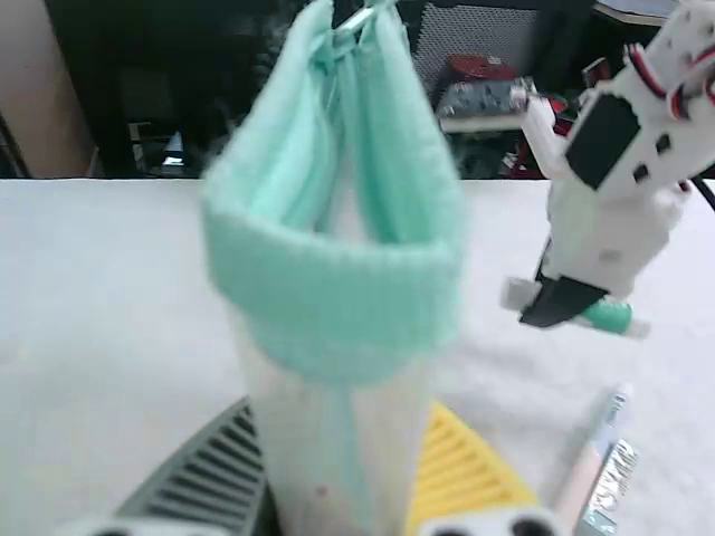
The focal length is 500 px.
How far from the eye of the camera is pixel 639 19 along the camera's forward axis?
1739 millimetres

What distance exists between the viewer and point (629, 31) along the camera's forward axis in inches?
72.42

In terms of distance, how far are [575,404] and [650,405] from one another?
51 mm

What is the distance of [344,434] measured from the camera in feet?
0.22

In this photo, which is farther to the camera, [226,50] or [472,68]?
[472,68]

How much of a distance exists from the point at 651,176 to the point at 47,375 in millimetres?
321

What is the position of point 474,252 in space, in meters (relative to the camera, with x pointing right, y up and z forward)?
(0.098, 0.014, 0.426)

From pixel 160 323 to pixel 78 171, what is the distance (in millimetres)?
1019

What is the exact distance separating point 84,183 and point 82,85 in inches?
38.38

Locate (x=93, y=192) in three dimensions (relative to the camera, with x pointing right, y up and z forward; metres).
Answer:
(-0.229, 0.066, 0.437)

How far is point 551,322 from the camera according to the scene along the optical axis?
0.918ft

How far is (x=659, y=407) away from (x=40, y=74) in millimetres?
1202

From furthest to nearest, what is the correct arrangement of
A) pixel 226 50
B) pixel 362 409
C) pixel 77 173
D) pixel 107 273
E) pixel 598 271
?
pixel 77 173, pixel 226 50, pixel 107 273, pixel 598 271, pixel 362 409

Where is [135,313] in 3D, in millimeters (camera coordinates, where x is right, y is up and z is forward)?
(-147, -29, 334)

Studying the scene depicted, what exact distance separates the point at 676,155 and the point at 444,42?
2066 mm

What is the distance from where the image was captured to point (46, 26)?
3.589 ft

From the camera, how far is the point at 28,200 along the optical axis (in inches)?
16.44

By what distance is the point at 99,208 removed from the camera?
42.0cm

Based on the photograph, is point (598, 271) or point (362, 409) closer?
point (362, 409)

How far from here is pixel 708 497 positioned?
27.1cm

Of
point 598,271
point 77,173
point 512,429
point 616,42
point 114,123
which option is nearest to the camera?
point 598,271

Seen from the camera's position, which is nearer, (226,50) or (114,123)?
(226,50)

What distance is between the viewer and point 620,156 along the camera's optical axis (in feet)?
0.65
